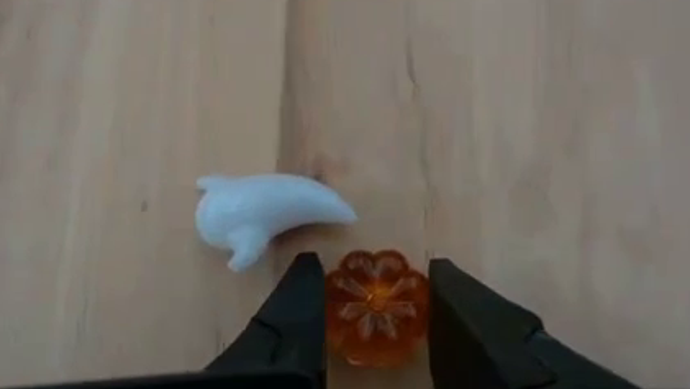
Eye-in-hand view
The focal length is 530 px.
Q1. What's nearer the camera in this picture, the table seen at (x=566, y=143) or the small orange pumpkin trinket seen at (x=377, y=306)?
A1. The small orange pumpkin trinket

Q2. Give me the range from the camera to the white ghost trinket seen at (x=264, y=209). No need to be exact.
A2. 112 millimetres

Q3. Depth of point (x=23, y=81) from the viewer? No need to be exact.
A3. 128 millimetres

